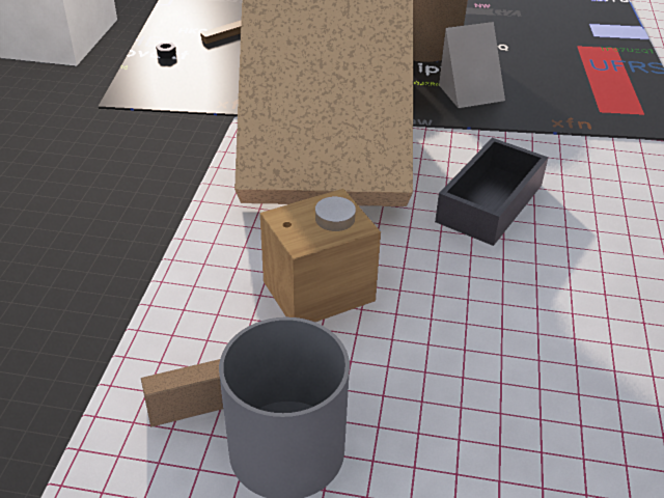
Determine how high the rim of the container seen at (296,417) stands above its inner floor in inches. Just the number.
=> 2.9
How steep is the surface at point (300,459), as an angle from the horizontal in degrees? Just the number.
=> 90
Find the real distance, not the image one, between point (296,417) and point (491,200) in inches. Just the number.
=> 13.0
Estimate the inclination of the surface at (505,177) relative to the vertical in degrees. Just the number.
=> 89
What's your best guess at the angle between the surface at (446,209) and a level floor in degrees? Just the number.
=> 90
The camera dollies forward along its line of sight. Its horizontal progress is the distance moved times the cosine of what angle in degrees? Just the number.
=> 41
